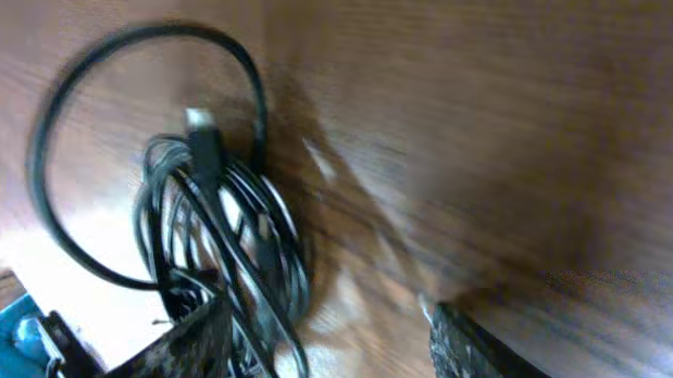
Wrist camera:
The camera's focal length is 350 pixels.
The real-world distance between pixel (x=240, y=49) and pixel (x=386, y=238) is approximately 8 cm.
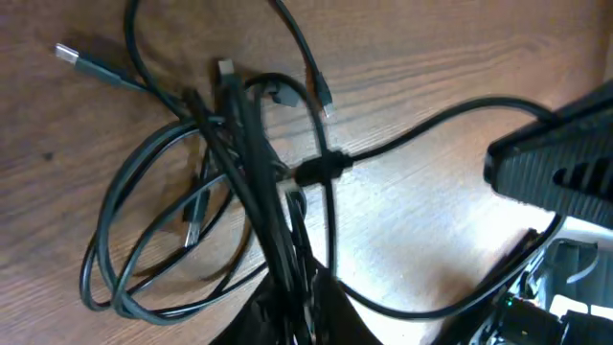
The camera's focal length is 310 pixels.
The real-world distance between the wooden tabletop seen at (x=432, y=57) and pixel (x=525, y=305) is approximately 37 cm.
